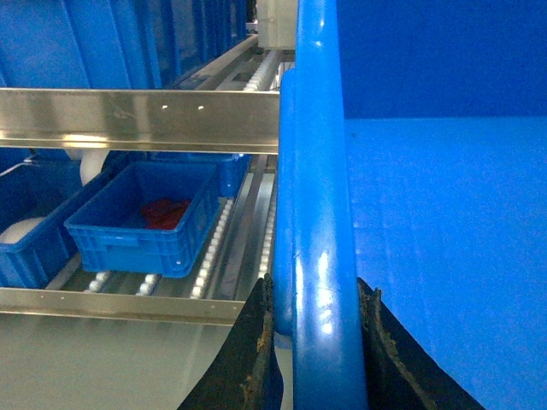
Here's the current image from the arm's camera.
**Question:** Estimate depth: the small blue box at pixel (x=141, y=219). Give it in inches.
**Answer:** 46.6 in

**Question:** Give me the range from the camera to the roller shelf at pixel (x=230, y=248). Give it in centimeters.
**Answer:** 104.5 cm

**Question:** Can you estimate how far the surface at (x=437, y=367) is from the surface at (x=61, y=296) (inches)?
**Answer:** 40.3 in

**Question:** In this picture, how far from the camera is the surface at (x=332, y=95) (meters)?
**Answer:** 0.111 m

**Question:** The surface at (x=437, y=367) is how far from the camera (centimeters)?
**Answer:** 6.6 cm

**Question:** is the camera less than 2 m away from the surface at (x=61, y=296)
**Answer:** Yes

